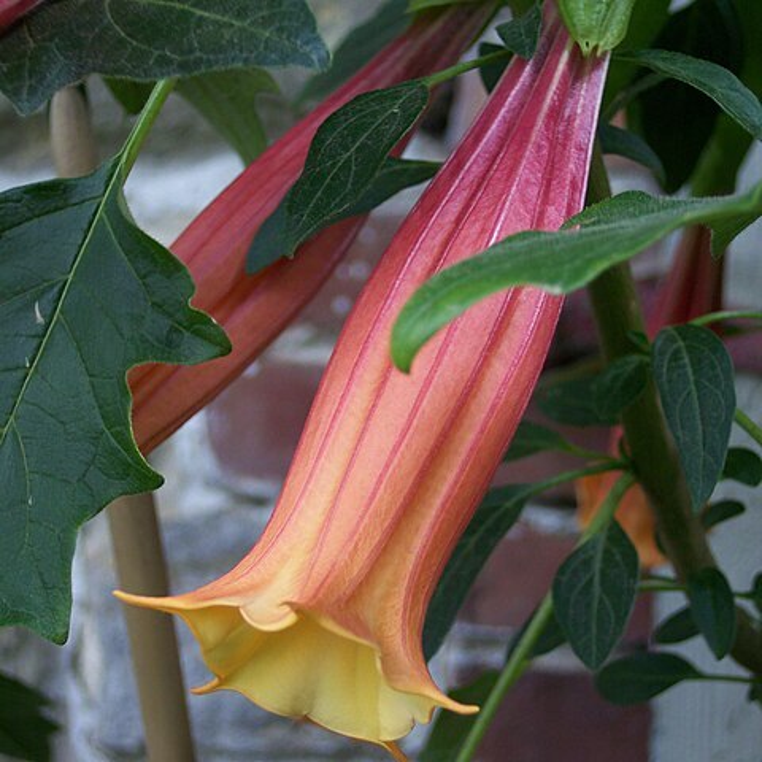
Prompt: Let me know the length of the yellow flower mouth.
a) 7.6 centimeters b) 13.8 centimeters
Response: a

Prompt: The trumpet-shaped flower tube at (407, 431) is how far from the green leaf at (338, 169)?
a) 7.3 centimeters b) 3.9 centimeters c) 1.1 centimeters d) 2.1 centimeters
Response: a

Prompt: What's the distance to the green leaf at (338, 169) from the camera position?
a) 22.2 centimeters b) 43.4 centimeters
Response: b

